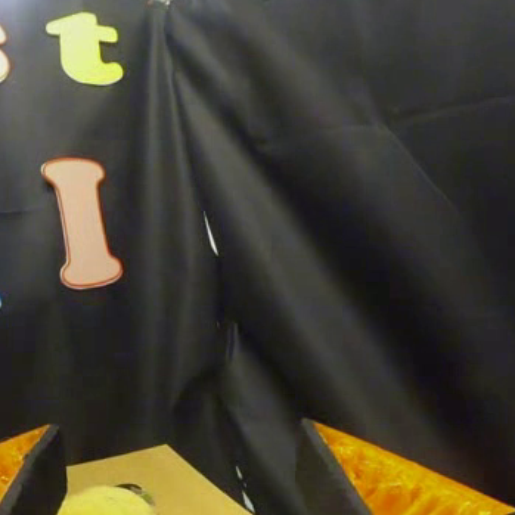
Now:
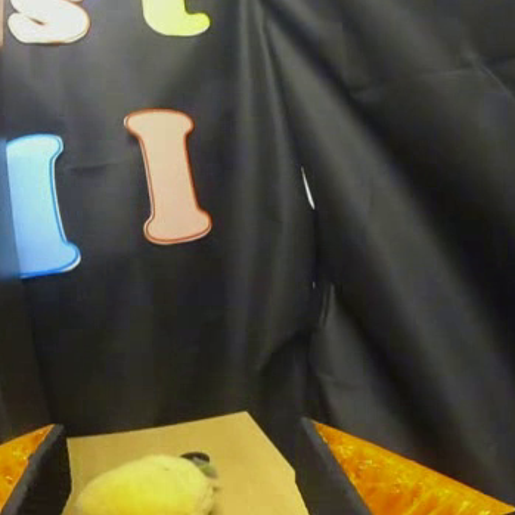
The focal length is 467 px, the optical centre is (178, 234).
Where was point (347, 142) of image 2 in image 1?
[250, 190]
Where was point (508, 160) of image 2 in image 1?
[404, 205]
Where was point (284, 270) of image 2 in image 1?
[190, 311]
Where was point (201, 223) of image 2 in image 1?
[113, 269]
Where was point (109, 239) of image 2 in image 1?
[27, 284]
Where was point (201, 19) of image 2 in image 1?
[115, 68]
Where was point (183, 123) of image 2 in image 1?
[95, 171]
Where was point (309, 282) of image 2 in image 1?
[214, 321]
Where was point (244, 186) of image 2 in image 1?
[152, 233]
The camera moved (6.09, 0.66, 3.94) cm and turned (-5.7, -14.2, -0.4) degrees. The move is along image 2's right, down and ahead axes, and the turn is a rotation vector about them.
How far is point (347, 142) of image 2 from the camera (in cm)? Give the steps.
Same point in image 1: (250, 190)
Lens distortion: too large to triangulate
Depth by eye ~ 91.0 cm
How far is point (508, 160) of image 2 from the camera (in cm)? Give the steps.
Same point in image 1: (404, 205)
Lens distortion: too large to triangulate
Depth by eye ~ 55.8 cm
